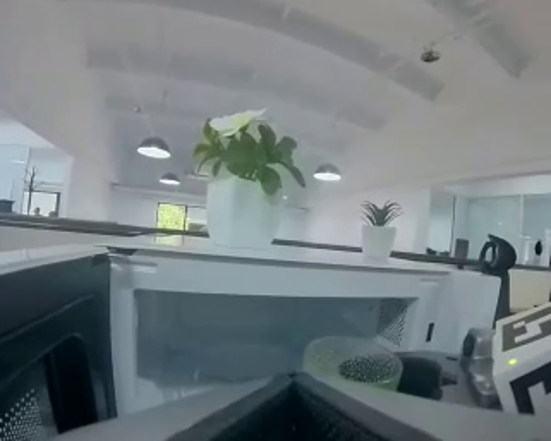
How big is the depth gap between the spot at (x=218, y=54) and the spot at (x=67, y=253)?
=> That's about 3.27 meters.
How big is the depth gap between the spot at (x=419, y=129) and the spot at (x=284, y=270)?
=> That's about 3.71 meters.
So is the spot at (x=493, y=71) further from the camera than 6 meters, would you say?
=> no
